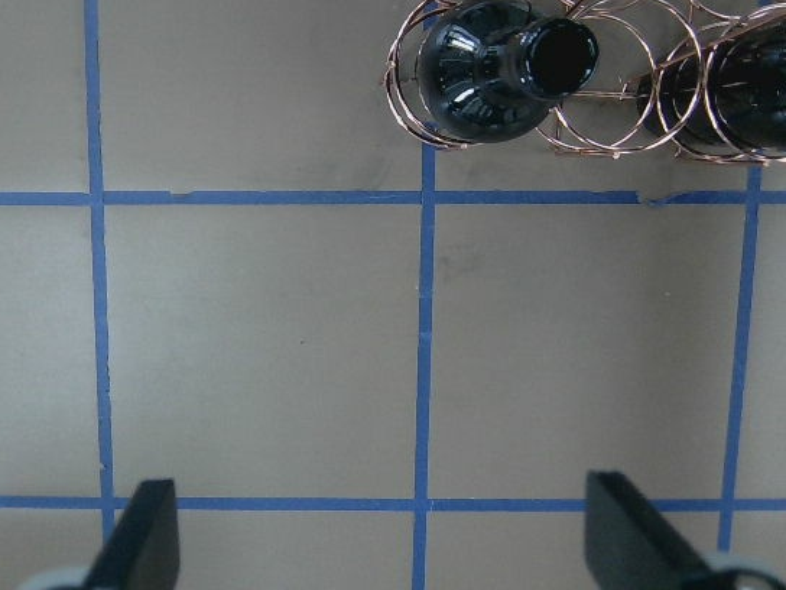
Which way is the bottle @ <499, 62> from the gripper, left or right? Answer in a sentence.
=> In this image, the bottle @ <499, 62> sits on the gripper's right.
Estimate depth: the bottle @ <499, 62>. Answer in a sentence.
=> The bottle @ <499, 62> is at a depth of 28.3 cm.
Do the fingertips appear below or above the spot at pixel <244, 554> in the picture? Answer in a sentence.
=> In the picture, the fingertips are above the spot at pixel <244, 554>.
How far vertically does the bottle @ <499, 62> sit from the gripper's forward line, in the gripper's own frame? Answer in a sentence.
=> To line the gripper up with the bottle @ <499, 62> in its own frame, it must move 12.3 cm up.
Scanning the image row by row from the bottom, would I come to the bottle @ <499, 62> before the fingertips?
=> No.
